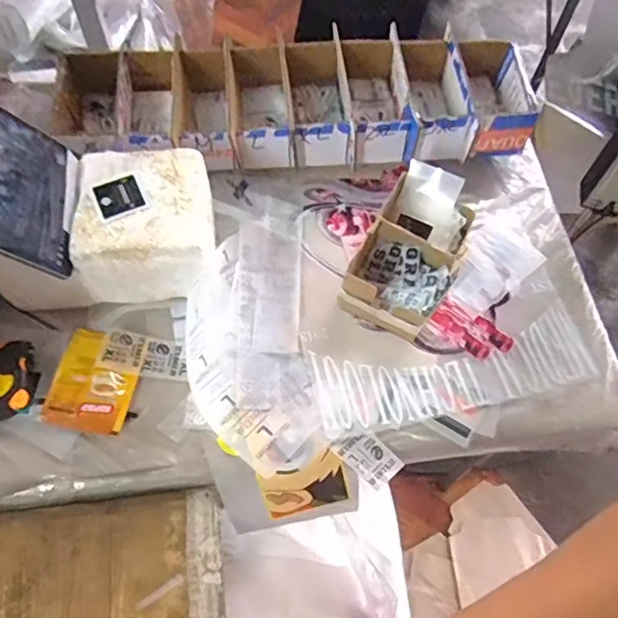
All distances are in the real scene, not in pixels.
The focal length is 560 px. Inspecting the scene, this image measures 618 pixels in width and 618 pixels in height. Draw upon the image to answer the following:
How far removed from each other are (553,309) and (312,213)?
1.076ft

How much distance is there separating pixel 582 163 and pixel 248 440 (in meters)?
1.00

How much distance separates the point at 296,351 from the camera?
25.23 inches

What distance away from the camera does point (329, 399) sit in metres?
0.61

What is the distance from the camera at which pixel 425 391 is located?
62.7 centimetres

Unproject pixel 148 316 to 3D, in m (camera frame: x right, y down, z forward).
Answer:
(-0.188, 0.009, 0.655)

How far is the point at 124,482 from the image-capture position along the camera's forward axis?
571 mm

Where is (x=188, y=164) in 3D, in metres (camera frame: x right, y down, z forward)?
(-0.136, -0.163, 0.631)

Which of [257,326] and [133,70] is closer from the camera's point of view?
[257,326]

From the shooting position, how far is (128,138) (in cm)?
70.0

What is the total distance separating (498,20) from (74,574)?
262.4 cm

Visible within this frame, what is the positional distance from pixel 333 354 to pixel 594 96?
40.65 inches

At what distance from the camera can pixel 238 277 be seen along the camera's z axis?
2.239ft

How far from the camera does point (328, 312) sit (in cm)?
67.5

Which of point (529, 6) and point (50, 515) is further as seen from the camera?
point (529, 6)

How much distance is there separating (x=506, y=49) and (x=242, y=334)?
0.56m

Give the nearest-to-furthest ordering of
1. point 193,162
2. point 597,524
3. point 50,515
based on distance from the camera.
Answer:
point 597,524, point 50,515, point 193,162

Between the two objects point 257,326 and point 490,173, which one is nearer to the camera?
point 257,326

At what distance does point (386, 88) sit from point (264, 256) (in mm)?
321

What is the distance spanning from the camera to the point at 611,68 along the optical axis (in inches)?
50.20

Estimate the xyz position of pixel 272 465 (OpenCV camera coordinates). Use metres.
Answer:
(-0.038, 0.161, 0.579)

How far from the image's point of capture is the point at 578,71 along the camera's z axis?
1.35 metres

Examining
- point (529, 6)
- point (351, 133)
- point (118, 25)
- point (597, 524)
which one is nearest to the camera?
point (597, 524)
